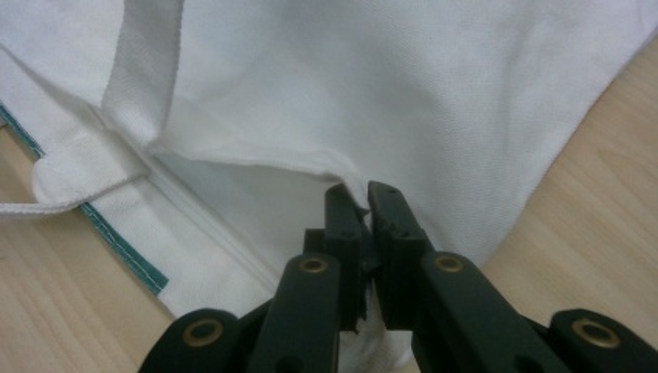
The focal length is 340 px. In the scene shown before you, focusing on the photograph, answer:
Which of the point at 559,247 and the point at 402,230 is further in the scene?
the point at 559,247

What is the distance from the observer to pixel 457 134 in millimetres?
153

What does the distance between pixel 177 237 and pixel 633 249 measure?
207 millimetres

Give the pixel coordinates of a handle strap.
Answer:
[146,70]

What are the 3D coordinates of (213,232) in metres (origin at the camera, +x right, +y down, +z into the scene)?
(-0.045, 0.018, 0.133)

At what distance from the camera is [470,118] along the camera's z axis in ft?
0.519

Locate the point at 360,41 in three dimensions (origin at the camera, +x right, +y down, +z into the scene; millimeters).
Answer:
(16, -73, 170)

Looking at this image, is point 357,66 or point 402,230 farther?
point 357,66

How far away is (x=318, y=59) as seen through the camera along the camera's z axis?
0.172 m

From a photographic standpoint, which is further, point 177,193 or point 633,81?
point 633,81

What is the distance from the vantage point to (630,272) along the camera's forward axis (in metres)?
0.155

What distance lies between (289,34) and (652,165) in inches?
8.05

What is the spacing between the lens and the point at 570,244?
15.7 cm

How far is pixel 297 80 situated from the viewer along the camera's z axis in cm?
17.1

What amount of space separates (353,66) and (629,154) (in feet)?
0.512

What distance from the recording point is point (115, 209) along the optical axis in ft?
0.437

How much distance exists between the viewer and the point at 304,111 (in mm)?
167

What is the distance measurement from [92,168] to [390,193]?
0.120 metres
